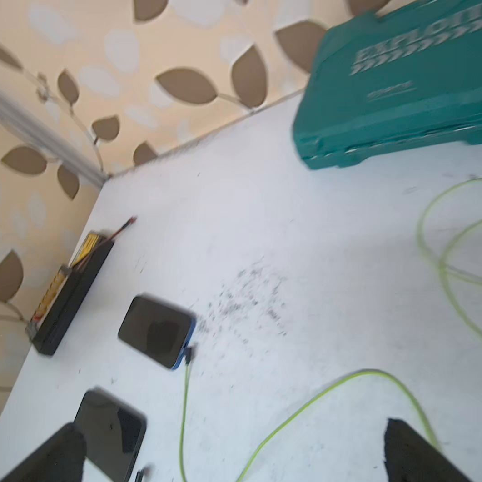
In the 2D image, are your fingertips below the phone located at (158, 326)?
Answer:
Yes.
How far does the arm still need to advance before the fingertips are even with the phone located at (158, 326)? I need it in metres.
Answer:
0.296 m.
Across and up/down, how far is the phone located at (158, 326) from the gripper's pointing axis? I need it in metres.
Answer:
0.103 m to the left, 0.180 m down.
